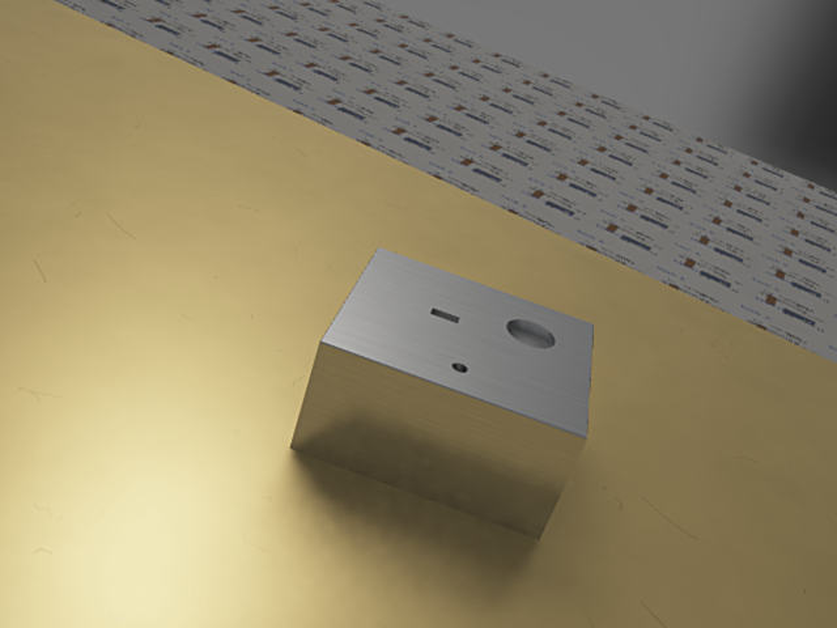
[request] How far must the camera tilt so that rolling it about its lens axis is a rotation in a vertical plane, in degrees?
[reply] 28°
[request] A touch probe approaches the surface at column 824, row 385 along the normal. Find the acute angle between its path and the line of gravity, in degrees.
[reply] 0°
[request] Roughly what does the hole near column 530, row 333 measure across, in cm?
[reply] 2 centimetres
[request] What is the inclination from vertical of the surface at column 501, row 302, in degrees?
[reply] 90°
